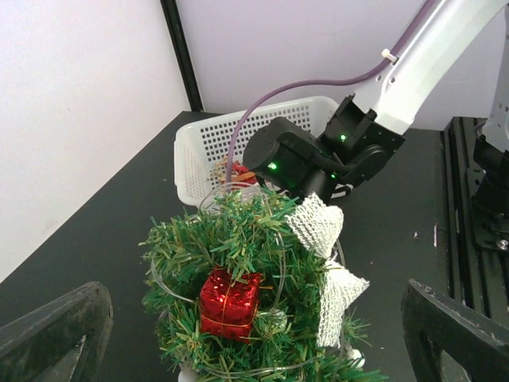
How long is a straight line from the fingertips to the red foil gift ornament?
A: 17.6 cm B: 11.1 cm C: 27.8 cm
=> B
